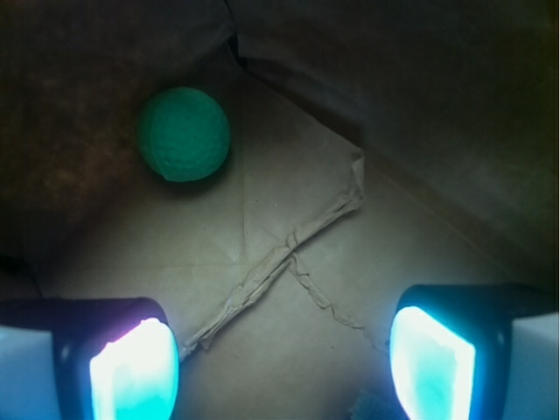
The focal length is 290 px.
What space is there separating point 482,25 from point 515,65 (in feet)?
0.06

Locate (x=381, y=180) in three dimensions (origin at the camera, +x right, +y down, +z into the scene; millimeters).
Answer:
(60, -17, 148)

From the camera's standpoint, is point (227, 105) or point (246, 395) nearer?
point (246, 395)

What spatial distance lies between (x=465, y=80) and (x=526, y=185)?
5.2cm

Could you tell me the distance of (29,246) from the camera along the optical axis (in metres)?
0.14

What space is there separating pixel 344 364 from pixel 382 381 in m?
0.02

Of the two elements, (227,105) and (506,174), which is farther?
(227,105)

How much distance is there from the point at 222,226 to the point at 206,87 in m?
0.08

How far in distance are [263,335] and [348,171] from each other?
87mm

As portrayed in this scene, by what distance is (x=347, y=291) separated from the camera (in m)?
0.13

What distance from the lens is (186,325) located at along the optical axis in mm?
129

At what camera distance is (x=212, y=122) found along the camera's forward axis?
0.13m

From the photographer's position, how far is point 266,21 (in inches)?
5.13

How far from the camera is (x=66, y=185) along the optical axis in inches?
5.69

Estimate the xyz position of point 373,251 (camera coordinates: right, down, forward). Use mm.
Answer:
(51, 18, 137)

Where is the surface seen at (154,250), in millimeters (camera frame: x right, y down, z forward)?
(-55, 18, 142)

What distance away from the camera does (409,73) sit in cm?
11.8

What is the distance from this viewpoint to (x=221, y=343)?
0.13 meters

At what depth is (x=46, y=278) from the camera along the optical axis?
0.445ft

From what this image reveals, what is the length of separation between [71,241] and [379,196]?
15.8cm
